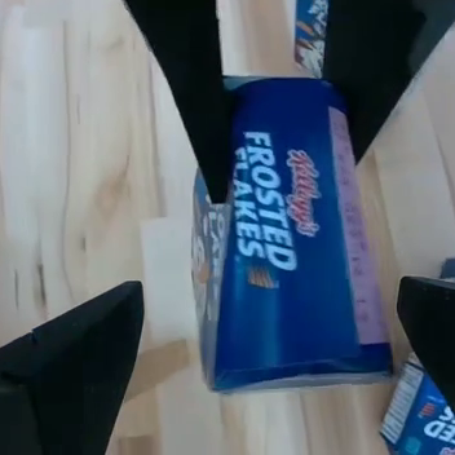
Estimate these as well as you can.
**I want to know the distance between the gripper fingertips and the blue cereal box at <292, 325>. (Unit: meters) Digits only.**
0.028

